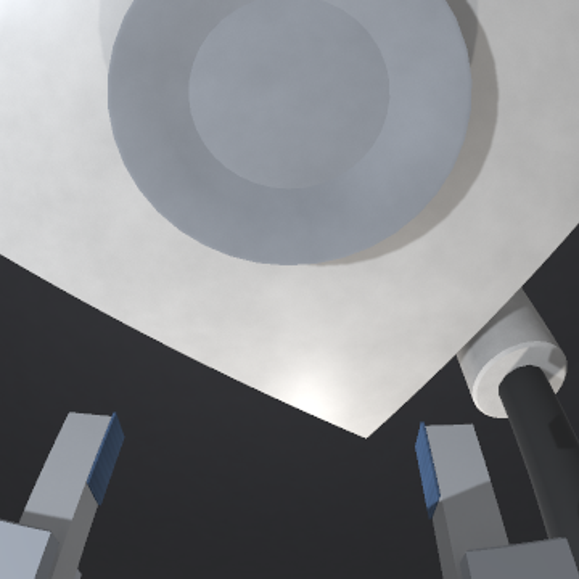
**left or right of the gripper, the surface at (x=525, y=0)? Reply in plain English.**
Relative to the end effector, the surface at (x=525, y=0) falls on the right.

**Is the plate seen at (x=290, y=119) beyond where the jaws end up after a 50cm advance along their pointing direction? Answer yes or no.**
no

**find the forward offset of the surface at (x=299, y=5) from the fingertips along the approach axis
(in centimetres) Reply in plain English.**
Along the tool axis, the surface at (x=299, y=5) sits beyond the tool tip by 21.6cm.

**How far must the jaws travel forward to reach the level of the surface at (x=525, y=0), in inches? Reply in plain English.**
The forward distance from the fingertips along the tool axis to the surface at (x=525, y=0) is 8.7in.

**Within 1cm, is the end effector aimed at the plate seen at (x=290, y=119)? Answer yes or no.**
no

